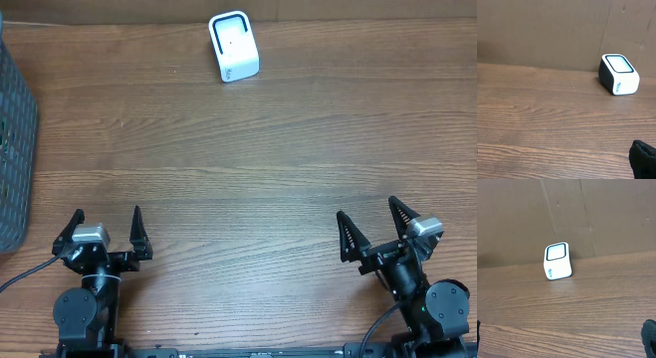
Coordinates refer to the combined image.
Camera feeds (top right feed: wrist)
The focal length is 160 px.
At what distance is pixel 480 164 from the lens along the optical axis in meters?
0.248

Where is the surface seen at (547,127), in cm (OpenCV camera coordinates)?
(-4.0, 8.1, 34.2)

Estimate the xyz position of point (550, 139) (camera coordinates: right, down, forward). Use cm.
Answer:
(-3.2, 9.8, 31.6)

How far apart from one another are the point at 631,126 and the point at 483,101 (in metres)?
0.364

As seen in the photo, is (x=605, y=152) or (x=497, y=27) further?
(x=497, y=27)

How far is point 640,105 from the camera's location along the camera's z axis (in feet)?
1.538

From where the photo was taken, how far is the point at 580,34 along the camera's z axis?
57.2 cm

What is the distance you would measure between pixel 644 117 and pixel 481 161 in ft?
1.231

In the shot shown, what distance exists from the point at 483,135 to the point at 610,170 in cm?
23.9

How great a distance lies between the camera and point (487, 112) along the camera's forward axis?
357 millimetres

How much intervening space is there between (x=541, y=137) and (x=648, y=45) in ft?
1.681

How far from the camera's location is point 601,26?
561 mm

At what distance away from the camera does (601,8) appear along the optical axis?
0.533m

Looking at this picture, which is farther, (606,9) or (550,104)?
(606,9)

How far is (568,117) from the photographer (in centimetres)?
38.1

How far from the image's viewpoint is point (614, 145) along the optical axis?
327 millimetres

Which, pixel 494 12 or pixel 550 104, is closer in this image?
pixel 550 104
